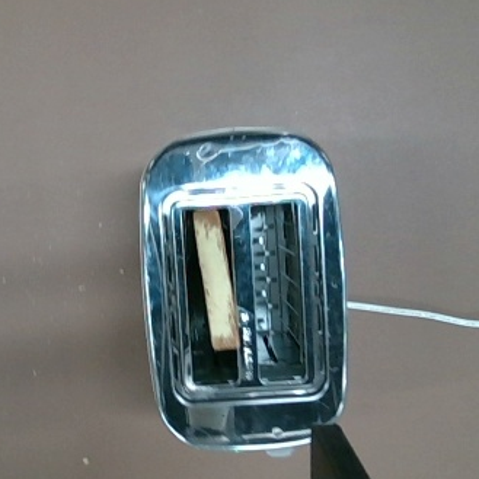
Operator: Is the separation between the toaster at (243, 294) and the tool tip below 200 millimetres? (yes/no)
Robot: no
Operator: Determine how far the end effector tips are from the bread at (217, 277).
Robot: Around 27.7 centimetres to the bread at (217, 277).
